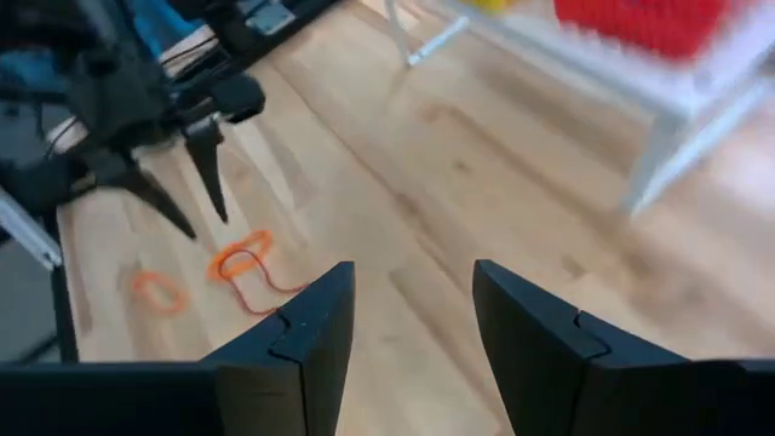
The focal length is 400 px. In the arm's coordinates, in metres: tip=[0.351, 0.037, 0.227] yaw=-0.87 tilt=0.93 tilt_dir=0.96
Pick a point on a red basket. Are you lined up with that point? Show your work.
Red basket: at (671, 26)
Going straight down, the gripper lands at: (500, 385)
Gap right in the picture ≈ 0.127 m
Gap up in the picture ≈ 0.156 m
Picture right, in the arm's axes = (cos(yaw), sin(yaw)) = (cos(-0.87), sin(-0.87)) = (0.645, -0.764)
Picture up, in the arm's axes = (-sin(yaw), cos(yaw)) = (0.764, 0.645)
Move = gap right × picture right + gap up × picture up = 0.127 × (0.645, -0.764) + 0.156 × (0.764, 0.645) = (0.201, 0.004) m
Goal = tip + move = (0.351, 0.037) + (0.201, 0.004) = (0.552, 0.041) m
Length of the move = √(0.201² + 0.004²) = 0.201 m
Lined up (within 0.02 m)? 0.201 ≥ 0.02, so no
